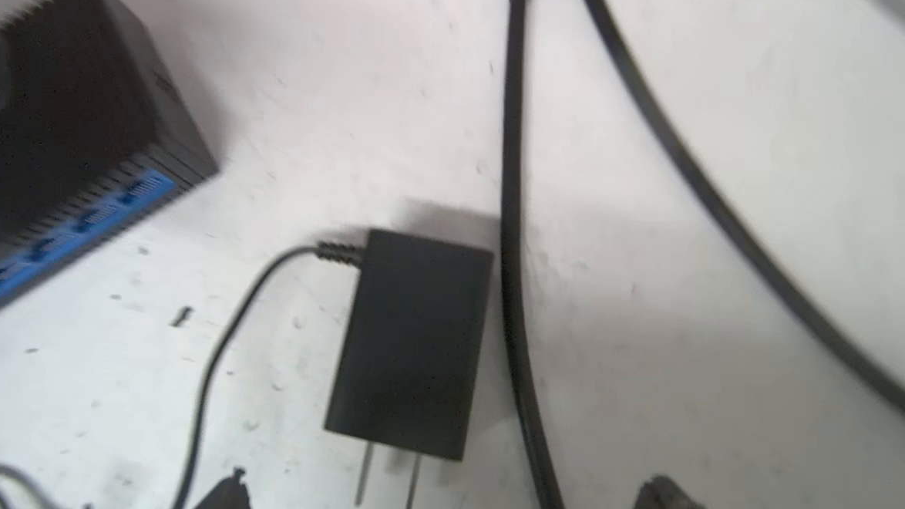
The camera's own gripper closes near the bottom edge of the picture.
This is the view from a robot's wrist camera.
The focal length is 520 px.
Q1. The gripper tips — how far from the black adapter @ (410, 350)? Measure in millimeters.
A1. 39 mm

